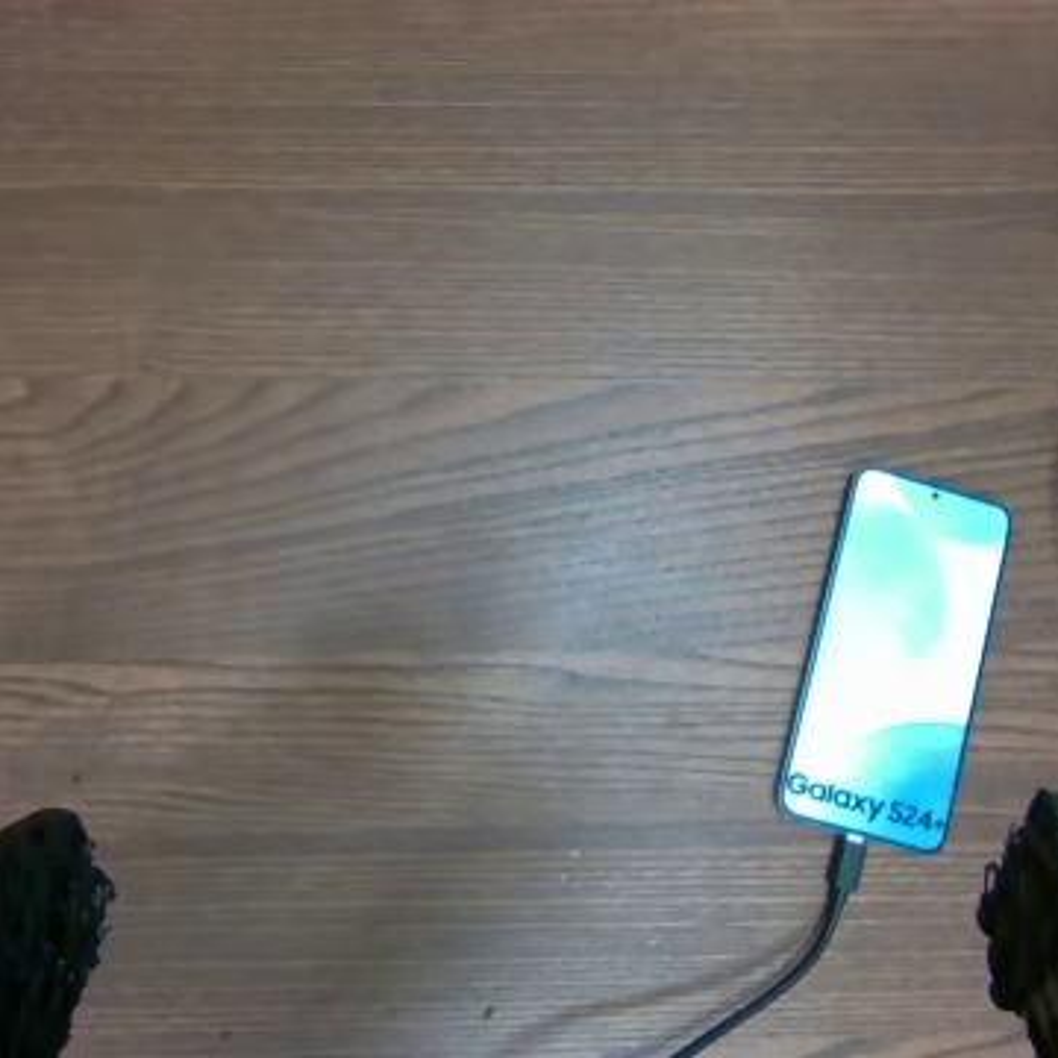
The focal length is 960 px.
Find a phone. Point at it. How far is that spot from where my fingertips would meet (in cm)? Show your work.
Where the fingertips would meet: at (554, 868), depth ≈ 9.5 cm
Phone: at (918, 571), depth ≈ 42.3 cm
Forward = object depth − fingertip depth = 42.3 − 9.5 = 32.8 cm
Right of the fingertips ≈ 15.8 cm
Down from the fingertips ≈ -1.6 cm
Straight-line distance = √(forward² + right² + down²) = √(32.8² + 15.8² + (-1.6)²) = 36.4 cm
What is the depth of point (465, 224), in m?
0.438
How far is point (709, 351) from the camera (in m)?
0.439
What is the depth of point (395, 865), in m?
0.394
